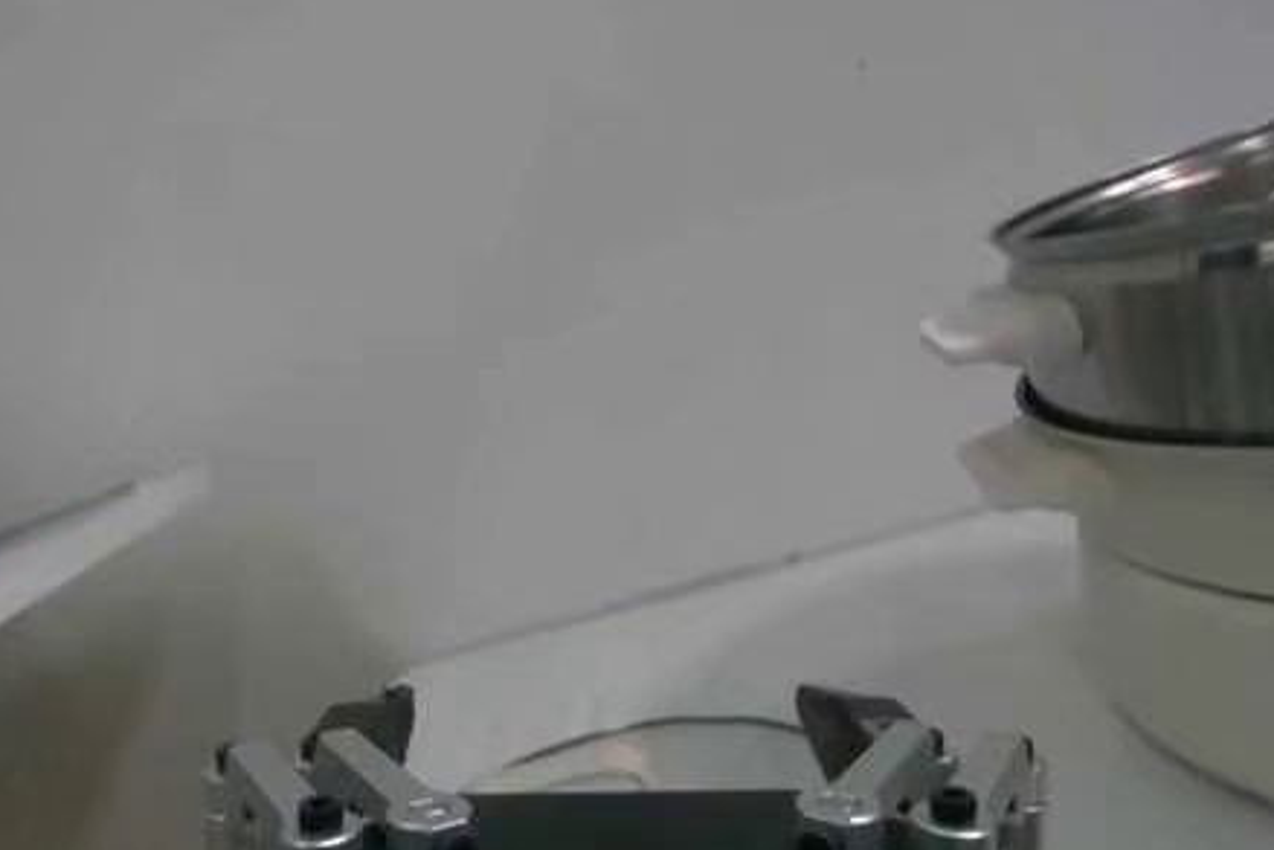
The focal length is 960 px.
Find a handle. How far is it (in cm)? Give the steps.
Position in the image: (1008, 326)
Edge pixels: (921, 323), (1080, 330)
Span in pixels = √((1080 - 921)² + (330 - 323)²) = 159 px
True span ≈ 6.3 cm
Distance from the camera = focal length · true span / span in pixels = 960 · 6.3 / 159 = 38.0 cm
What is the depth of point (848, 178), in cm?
65.6
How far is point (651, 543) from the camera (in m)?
0.732
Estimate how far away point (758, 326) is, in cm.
68.5
